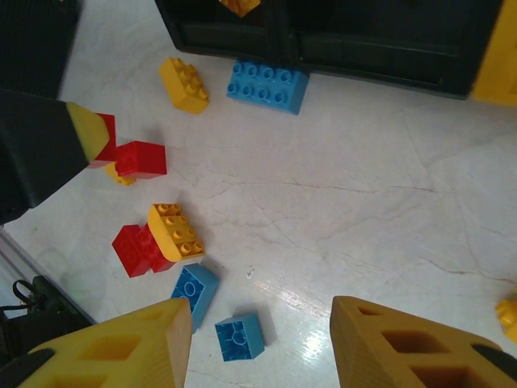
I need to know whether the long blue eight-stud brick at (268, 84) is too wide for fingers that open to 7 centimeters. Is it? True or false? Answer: False
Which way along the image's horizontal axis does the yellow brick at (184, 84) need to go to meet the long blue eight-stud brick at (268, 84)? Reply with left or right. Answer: Right
